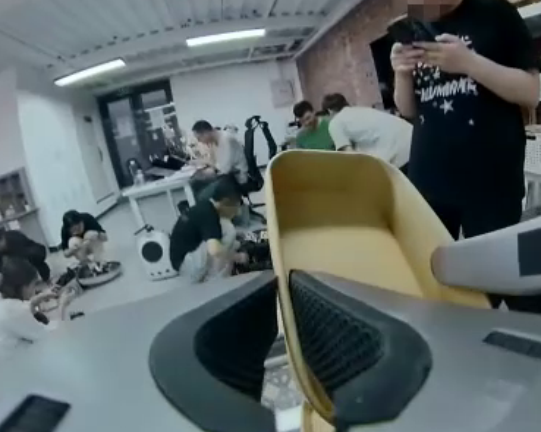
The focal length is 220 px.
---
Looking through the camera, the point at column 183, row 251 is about 1.46 m away.
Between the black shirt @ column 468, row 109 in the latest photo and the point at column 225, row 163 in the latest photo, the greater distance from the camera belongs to the point at column 225, row 163 in the latest photo.
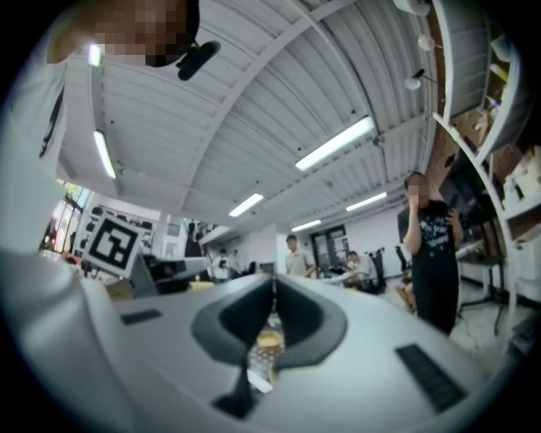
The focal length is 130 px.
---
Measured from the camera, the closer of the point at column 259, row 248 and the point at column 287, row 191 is the point at column 287, row 191.
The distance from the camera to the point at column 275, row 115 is 1.47 m.
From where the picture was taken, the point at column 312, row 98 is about 1.26 m away.
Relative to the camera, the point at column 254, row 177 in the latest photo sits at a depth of 2.60 m.
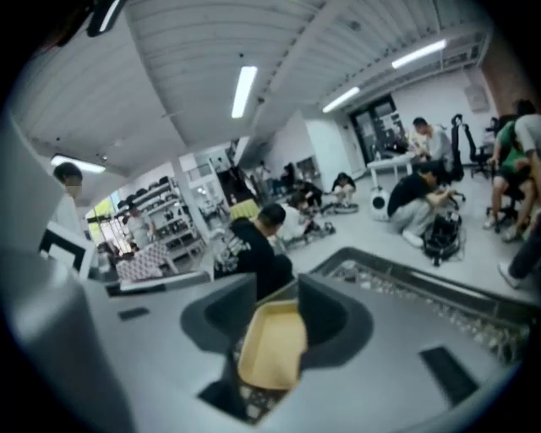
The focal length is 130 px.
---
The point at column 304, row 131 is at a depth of 3.32 m.
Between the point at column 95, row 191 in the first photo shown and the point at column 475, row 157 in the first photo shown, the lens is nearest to the point at column 475, row 157 in the first photo shown.
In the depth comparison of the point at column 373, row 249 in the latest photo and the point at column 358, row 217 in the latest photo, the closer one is the point at column 373, row 249 in the latest photo.
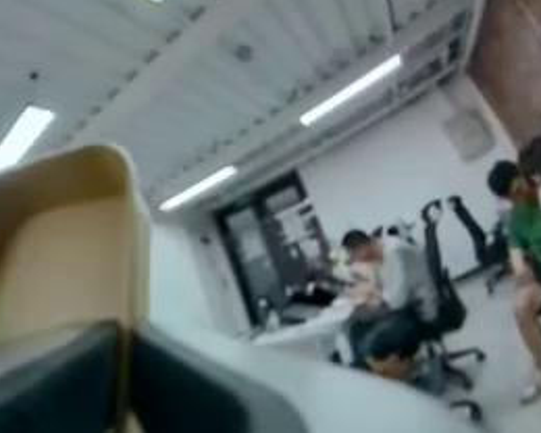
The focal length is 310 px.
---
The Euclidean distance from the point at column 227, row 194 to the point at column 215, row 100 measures 2.24 m.
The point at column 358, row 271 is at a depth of 3.09 m.
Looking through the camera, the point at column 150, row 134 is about 3.06 m away.
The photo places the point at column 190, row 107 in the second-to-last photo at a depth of 1.67 m.
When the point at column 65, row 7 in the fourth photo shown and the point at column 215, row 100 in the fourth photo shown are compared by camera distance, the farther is the point at column 215, row 100 in the fourth photo shown.
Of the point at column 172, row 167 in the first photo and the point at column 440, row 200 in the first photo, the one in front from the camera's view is the point at column 440, row 200 in the first photo.
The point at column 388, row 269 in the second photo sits 3.34 m from the camera.
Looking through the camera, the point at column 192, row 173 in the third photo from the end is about 2.04 m away.
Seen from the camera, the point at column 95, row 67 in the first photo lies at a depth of 2.21 m.
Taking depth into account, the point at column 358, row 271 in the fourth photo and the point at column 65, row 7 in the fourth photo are 3.15 m apart.
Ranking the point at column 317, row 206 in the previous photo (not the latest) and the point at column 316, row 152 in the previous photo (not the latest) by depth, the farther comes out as the point at column 316, row 152 in the previous photo (not the latest).
